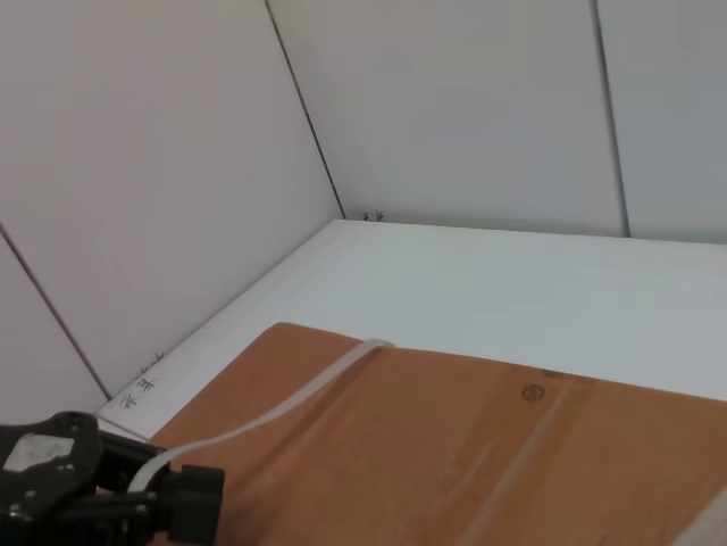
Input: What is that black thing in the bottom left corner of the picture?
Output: It looks like part of a black robotic gripper.
Input: The point located at (454, 454) to point (701, 448), how far?
Output: My estimate is 163 mm.
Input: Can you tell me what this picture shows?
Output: A brown, cardboard-like sheet with pale strips on it lies on a white surface beside plain pale panels, with a black mechanical part at the lower left.
Input: What depth would a depth sensor at the camera report for point (429, 29)?
Output: It's roughly 688 mm from the lens.
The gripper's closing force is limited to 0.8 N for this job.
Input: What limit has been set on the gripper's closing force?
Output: The closing force is limited to 0.8 N.
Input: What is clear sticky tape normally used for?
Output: Sealing or sticking things together
